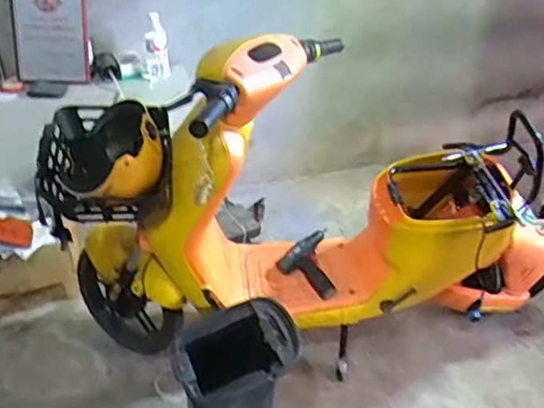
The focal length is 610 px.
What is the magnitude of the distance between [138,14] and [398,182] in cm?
107.9

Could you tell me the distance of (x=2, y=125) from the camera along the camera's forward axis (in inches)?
79.55

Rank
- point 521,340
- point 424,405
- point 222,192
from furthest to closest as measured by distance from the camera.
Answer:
point 521,340 > point 424,405 > point 222,192

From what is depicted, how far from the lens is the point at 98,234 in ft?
5.616

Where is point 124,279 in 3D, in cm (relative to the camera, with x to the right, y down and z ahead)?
(-40.9, 21.0, 167.9)

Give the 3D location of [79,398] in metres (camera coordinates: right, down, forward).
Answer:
(-0.530, 0.537, 1.674)

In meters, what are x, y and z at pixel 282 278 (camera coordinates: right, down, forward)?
(0.031, 0.222, 1.816)

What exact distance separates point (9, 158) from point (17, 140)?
69mm

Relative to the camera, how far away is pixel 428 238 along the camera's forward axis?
1.605 m

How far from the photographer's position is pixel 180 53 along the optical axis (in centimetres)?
217.0

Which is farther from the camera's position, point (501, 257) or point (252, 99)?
point (501, 257)

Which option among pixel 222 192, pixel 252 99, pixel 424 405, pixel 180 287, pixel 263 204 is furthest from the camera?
pixel 263 204

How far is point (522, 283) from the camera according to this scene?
6.123 ft

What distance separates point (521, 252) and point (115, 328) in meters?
1.266

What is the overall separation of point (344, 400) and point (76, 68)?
4.583 feet

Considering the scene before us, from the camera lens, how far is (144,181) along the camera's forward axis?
51.21 inches

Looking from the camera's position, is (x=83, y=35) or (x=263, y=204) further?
(x=263, y=204)

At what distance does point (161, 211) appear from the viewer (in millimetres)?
1390

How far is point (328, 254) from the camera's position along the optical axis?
1.966 m

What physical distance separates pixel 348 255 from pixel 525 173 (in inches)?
21.91

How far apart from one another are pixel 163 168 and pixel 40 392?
2.590ft

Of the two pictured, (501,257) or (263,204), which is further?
(263,204)

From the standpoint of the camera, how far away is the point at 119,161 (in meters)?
1.265
